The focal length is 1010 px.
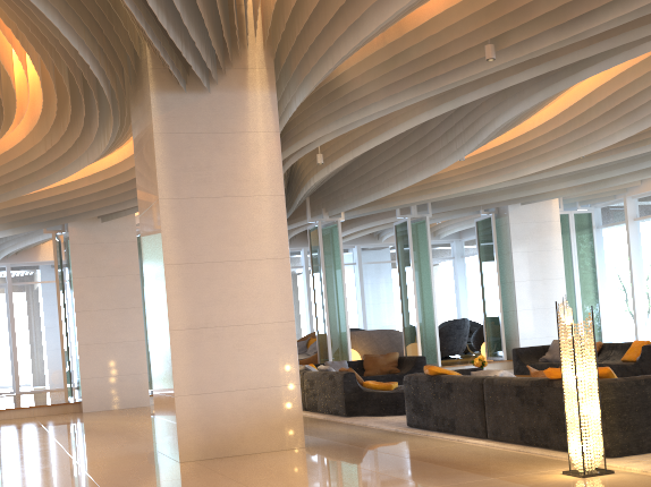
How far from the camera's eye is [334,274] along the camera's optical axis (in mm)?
21051

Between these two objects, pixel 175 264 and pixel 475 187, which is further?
pixel 475 187

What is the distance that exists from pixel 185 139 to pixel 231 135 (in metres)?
0.46

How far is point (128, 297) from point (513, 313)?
325 inches

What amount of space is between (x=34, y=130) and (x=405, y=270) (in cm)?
1033

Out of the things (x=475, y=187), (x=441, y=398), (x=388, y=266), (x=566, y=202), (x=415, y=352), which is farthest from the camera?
(x=388, y=266)

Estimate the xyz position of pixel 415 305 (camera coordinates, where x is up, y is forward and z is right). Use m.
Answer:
(-1.30, 21.06, 1.89)

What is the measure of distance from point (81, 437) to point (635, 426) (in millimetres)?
7964

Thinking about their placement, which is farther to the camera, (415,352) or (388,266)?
(388,266)

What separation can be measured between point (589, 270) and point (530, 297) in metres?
1.99

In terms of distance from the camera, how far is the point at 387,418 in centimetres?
1205

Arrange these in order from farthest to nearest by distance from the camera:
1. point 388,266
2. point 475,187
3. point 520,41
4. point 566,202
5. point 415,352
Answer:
point 388,266, point 566,202, point 415,352, point 475,187, point 520,41

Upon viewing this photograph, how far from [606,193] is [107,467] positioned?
15.4 m

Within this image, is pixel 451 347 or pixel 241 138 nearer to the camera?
pixel 241 138

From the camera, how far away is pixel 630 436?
734cm

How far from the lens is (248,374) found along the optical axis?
9655mm

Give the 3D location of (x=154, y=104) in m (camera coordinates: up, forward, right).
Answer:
(1.31, 9.65, -1.62)

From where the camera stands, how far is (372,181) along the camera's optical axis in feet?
59.8

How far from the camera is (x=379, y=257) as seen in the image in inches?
1139

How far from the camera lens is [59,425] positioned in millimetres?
15636

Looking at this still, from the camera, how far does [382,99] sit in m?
11.2

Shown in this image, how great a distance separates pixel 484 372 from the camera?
31.7 ft

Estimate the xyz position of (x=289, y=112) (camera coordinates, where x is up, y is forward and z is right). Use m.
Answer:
(1.42, 11.14, -0.39)
